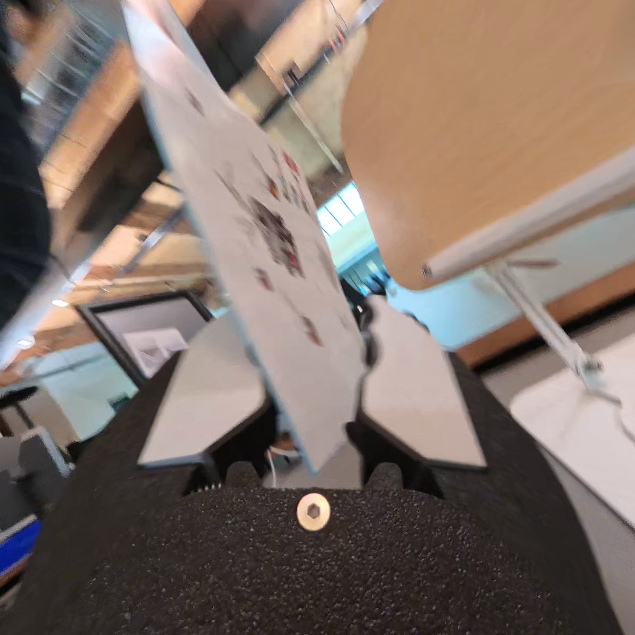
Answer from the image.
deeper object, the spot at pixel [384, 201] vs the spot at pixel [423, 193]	The spot at pixel [384, 201].
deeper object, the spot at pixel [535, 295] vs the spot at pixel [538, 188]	The spot at pixel [535, 295].
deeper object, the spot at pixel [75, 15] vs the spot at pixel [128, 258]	The spot at pixel [128, 258].
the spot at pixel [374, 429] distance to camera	69 mm.
